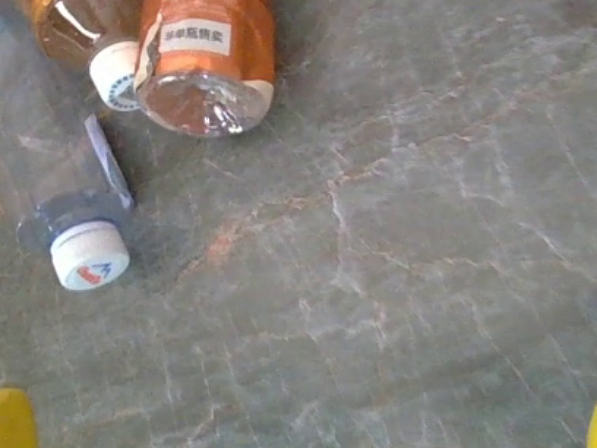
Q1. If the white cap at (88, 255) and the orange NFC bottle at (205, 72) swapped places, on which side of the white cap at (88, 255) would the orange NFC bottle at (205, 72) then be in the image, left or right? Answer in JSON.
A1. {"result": "left"}

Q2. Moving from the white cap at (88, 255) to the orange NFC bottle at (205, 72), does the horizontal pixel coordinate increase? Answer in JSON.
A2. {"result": "yes"}

